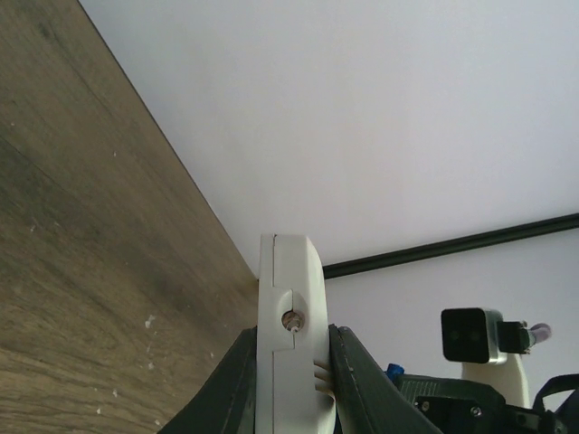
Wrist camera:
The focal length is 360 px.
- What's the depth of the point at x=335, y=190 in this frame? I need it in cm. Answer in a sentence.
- The depth of the point at x=335, y=190 is 74.7 cm.
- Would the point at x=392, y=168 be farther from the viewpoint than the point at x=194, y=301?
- yes
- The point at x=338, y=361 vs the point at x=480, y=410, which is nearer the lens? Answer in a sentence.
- Of the point at x=338, y=361 and the point at x=480, y=410, the lower depth value goes to the point at x=338, y=361.
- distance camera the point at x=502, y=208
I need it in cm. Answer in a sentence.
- The depth of the point at x=502, y=208 is 86.8 cm.
